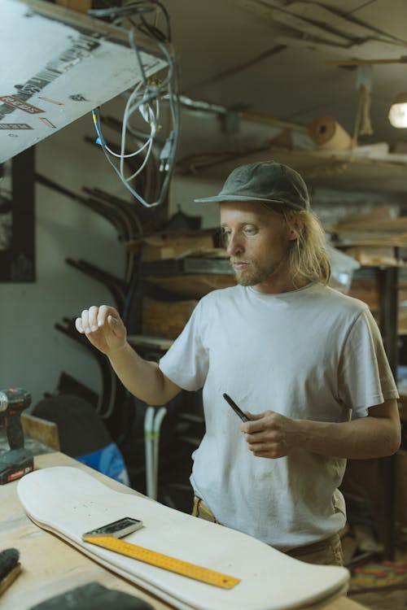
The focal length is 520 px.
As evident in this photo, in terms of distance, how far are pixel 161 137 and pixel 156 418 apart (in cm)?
193

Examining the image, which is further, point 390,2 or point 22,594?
point 390,2

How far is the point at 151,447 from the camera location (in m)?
2.96

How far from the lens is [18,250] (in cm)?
316

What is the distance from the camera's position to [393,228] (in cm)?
350

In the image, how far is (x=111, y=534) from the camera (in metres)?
1.14

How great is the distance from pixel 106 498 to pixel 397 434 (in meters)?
0.78

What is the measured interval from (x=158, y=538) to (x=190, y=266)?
72.7 inches

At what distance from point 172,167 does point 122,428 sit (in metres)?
2.29

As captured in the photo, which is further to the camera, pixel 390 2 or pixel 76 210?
pixel 76 210

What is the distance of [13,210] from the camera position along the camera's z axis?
3.14m

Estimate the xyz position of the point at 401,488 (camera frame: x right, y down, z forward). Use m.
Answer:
(1.21, 1.12, 3.19)

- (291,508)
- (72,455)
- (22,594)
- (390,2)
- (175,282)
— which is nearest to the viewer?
(22,594)

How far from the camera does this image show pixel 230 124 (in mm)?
3787

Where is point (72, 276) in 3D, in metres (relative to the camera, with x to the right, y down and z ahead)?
(-0.86, -0.19, 3.43)

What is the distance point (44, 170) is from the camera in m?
3.26

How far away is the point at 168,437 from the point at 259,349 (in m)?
2.07

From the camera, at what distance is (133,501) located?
4.38 ft

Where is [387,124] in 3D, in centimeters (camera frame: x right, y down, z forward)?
(139, -136, 396)

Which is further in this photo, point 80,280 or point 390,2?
point 80,280

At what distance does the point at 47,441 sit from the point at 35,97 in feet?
4.34

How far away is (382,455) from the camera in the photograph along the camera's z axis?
1.38 metres

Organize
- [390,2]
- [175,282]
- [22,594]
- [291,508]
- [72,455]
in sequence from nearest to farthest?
1. [22,594]
2. [291,508]
3. [390,2]
4. [72,455]
5. [175,282]
